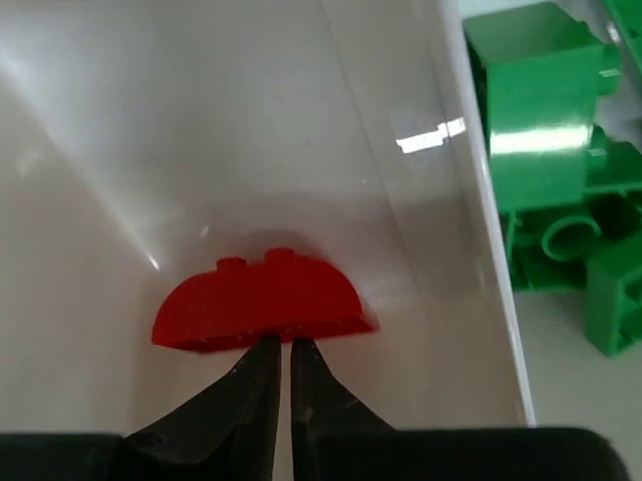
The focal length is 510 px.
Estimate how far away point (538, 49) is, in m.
0.081
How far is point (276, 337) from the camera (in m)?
0.143
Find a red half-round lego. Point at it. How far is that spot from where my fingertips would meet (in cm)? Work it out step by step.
Where the fingertips would meet: at (292, 345), depth ≈ 14.9 cm
Red half-round lego: at (261, 300), depth ≈ 14.9 cm
Forward = object depth - fingertip depth = 14.9 - 14.9 = 0.0 cm
Right of the fingertips ≈ -0.9 cm
Down from the fingertips ≈ -1.3 cm
Total distance = √(forward² + right² + down²) = √(0.0² + (-0.9)² + (-1.3)²) = 1.6 cm
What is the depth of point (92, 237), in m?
0.145
